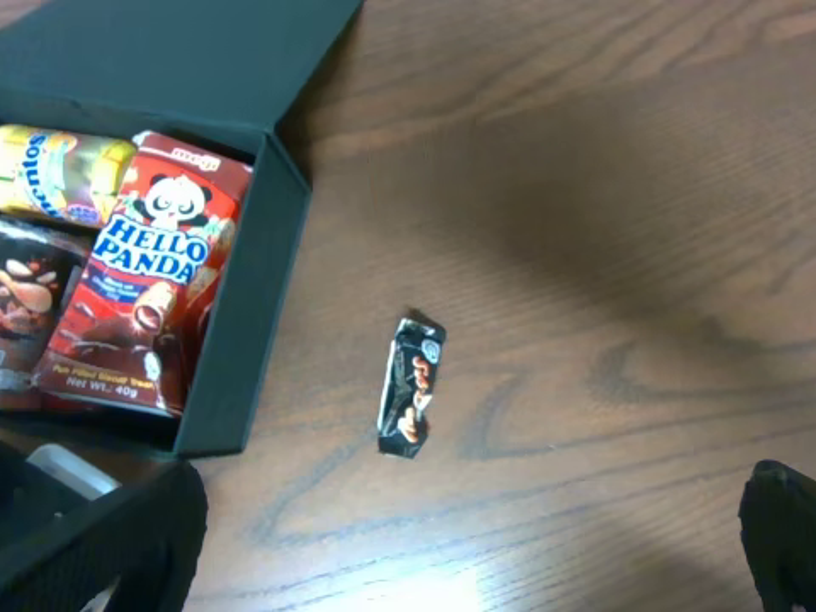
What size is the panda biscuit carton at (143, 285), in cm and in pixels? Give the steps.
Actual size ~ 14.0 cm
Endpoints: (104, 404), (190, 146)
Apparent size = sqrt((190 - 104)**2 + (404 - 146)**2) = 272 px
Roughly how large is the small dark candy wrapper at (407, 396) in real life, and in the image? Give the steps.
Actual size ~ 8.2 cm
Endpoints: (397, 454), (421, 322)
Apparent size = sqrt((421 - 397)**2 + (454 - 322)**2) = 134 px
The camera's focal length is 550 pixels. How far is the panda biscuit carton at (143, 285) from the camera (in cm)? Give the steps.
Distance from the camera = focal length * actual size / apparent size = 550 * 14.0 / 272 = 28.3 cm
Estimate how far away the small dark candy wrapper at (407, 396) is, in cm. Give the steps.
Distance from the camera = focal length * actual size / apparent size = 550 * 8.2 / 134 = 33.7 cm
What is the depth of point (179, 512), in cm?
8.8
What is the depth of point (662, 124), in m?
0.397
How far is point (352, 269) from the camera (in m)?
0.373
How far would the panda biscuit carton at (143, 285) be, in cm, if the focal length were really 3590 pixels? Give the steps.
Distance from the camera = focal length * actual size / apparent size = 3590 * 14.0 / 272 = 184.8 cm
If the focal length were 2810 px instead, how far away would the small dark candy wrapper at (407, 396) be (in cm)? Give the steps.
Distance from the camera = focal length * actual size / apparent size = 2810 * 8.2 / 134 = 172.0 cm
